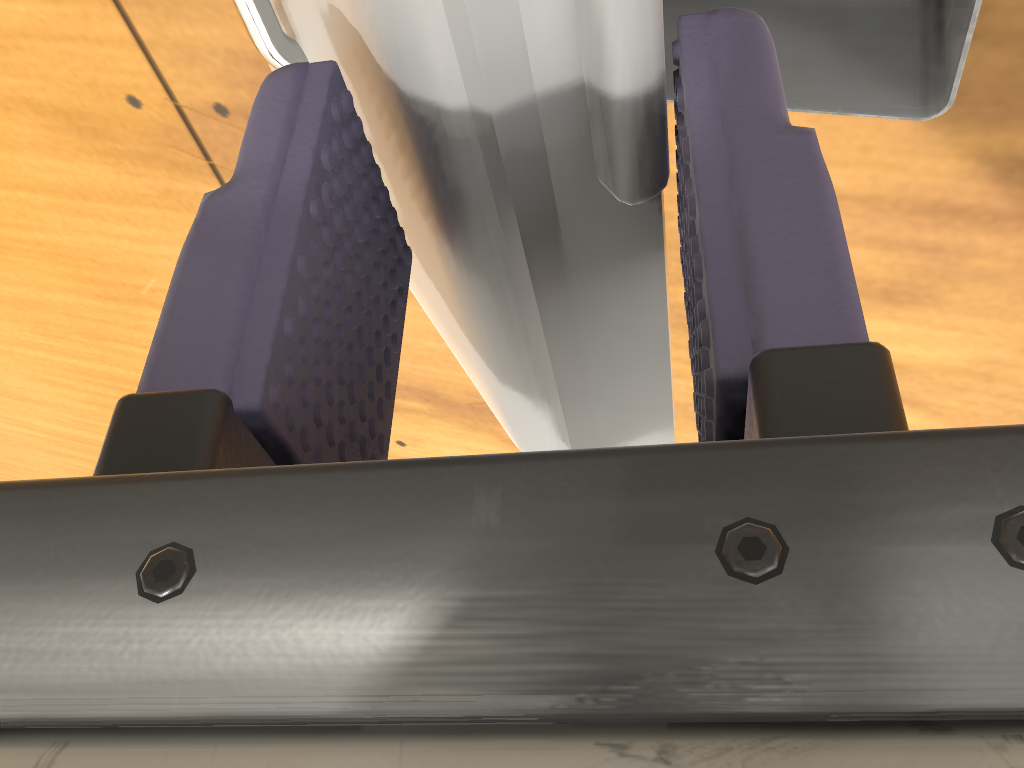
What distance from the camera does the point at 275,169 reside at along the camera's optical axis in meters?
0.104

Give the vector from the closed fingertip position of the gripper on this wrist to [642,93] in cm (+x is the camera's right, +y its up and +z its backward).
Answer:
(1.3, 0.1, 2.3)

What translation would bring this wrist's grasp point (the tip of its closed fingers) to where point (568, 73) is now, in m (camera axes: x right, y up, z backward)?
(0.005, 0.004, 0.020)

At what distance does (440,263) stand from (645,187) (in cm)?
5.1

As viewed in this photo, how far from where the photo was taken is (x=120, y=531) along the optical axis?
7.2 cm

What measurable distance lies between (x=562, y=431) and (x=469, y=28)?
85 mm

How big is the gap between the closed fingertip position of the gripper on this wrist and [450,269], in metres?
0.030

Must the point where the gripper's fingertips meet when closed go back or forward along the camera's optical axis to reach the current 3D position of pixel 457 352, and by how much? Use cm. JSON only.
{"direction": "forward", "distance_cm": 7.3}

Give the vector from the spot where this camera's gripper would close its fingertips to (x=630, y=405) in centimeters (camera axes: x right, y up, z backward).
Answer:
(2.0, -3.6, -4.1)

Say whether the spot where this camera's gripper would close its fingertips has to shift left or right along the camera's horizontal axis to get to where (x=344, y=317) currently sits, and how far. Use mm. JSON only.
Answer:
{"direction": "left", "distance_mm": 22}

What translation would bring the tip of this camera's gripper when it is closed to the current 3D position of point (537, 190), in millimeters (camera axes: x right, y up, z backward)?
(1, -7, 9)

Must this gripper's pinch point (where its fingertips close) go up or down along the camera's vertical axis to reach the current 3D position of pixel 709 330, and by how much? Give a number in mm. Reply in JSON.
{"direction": "down", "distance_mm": 27}

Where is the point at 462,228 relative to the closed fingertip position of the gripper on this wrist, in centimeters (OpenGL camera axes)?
(-0.9, -1.0, -0.3)

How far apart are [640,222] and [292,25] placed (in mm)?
85

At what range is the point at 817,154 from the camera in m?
0.092

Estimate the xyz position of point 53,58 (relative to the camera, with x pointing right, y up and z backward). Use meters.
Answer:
(-0.209, 0.148, -0.420)

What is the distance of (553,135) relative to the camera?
0.113 meters

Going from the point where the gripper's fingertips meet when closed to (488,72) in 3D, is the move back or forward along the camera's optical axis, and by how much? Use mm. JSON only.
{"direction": "back", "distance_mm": 25}

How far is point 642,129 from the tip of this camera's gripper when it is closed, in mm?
23

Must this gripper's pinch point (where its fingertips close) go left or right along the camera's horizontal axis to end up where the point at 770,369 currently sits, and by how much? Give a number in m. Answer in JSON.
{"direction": "right", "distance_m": 0.020}
